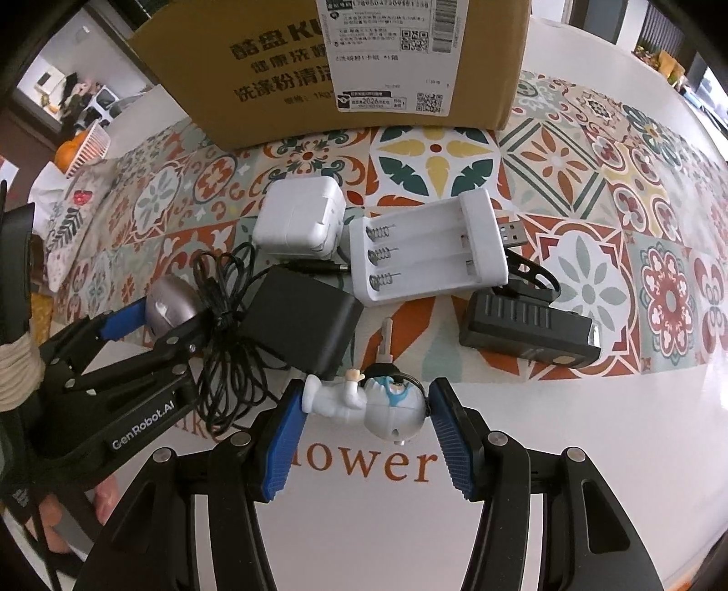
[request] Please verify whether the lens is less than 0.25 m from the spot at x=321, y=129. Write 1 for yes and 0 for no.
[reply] 1
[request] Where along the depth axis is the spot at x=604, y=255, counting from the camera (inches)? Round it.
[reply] 5 in
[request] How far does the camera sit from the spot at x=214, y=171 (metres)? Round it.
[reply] 0.20 m
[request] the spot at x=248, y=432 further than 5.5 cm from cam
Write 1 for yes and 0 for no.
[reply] 1
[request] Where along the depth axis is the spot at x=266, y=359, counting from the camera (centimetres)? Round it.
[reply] 16 cm
